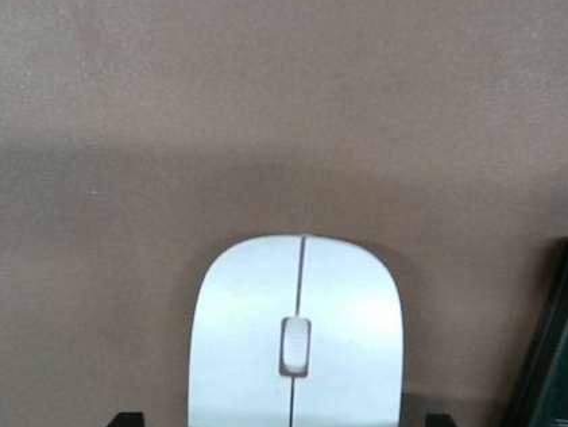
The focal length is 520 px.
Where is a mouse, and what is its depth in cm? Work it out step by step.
Pixel: (296, 384)
Edges: (188, 402), (400, 402)
Apparent size = 400 - 188 = 212 px
Real size: about 5.5 cm
Distance = focal length * real size / apparent size = 520 * 5.5 / 212 = 13.5 cm
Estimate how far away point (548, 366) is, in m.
0.138
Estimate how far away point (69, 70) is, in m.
0.143
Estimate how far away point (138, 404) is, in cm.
16.3
